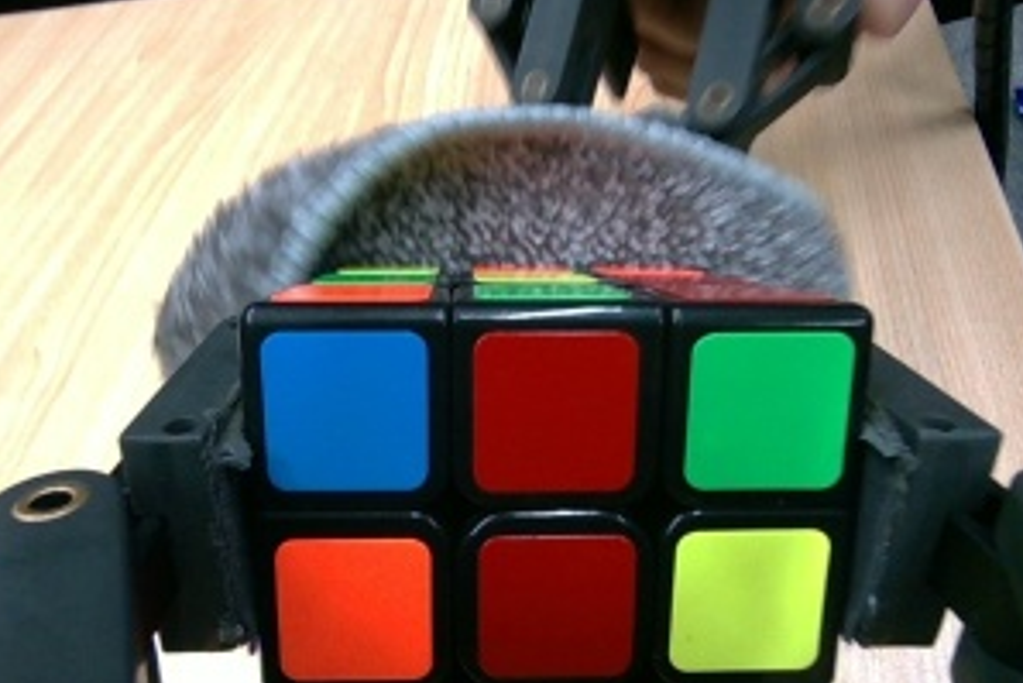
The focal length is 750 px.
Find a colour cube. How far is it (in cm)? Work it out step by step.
Position in the image: (550, 437)
Edge pixels: (248, 526), (853, 526)
Apparent size = 853 - 248 = 605 px
Actual size: about 6.2 cm
Depth = focal length * actual size / apparent size = 750 * 6.2 / 605 = 7.7 cm
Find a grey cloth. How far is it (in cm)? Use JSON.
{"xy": [581, 193], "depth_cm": 10.8}
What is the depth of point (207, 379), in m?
0.09
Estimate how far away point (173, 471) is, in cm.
7.3
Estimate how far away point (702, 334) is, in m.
0.07
